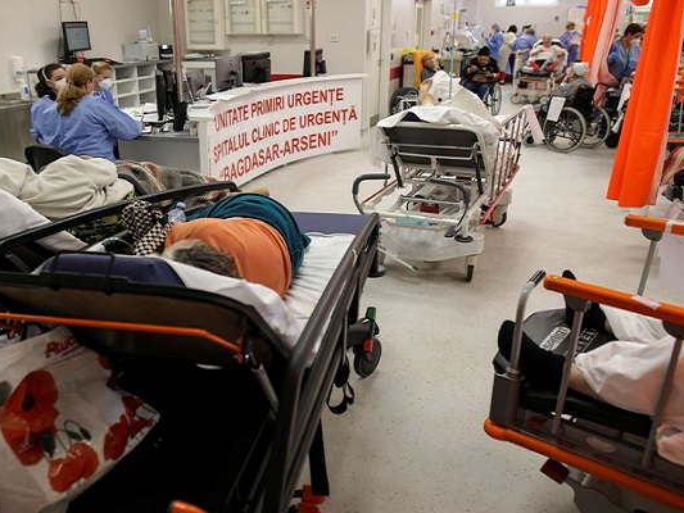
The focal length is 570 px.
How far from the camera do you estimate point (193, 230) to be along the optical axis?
1698 millimetres

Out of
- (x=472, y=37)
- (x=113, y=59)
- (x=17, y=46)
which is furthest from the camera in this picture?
(x=472, y=37)

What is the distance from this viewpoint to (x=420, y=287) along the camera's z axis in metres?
3.58

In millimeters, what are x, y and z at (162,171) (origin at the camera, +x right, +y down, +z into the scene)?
(-977, -463, 3057)

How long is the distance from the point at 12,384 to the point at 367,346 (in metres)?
1.48

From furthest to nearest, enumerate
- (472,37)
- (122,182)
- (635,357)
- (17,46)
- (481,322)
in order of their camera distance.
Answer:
(472,37), (17,46), (481,322), (122,182), (635,357)

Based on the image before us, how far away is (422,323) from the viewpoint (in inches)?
123

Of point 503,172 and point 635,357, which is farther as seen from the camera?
point 503,172

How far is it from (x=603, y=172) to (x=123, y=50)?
6.33m

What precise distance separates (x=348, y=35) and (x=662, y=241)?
6299mm

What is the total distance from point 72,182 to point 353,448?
156 centimetres

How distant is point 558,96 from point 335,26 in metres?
3.05

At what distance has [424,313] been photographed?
3249 millimetres

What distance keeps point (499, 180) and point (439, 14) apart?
11367mm

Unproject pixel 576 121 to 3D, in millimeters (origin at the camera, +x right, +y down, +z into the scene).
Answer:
(2986, -1725, 7395)

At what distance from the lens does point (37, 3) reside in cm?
615

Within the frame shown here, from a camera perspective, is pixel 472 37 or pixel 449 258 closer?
pixel 449 258

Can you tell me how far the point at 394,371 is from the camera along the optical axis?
2683 millimetres

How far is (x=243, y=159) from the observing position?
546 cm

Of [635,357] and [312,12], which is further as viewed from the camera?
[312,12]

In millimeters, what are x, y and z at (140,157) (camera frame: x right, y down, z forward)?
(-1688, -832, 4703)

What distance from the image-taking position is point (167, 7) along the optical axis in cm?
843

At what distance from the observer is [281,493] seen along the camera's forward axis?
121 cm
